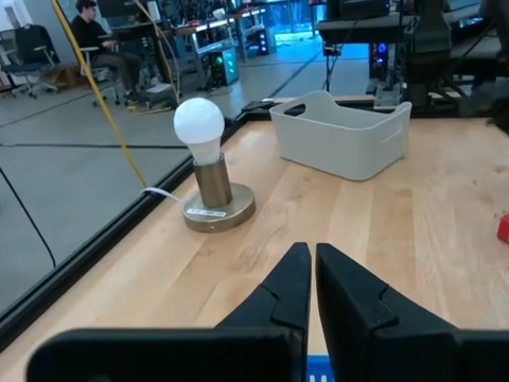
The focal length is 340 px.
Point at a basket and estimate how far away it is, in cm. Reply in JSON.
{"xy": [345, 141], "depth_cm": 47.7}
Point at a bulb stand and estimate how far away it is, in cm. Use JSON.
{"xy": [220, 207], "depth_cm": 44.8}
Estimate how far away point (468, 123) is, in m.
0.640
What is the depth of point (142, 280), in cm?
37.3
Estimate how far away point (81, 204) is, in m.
2.271
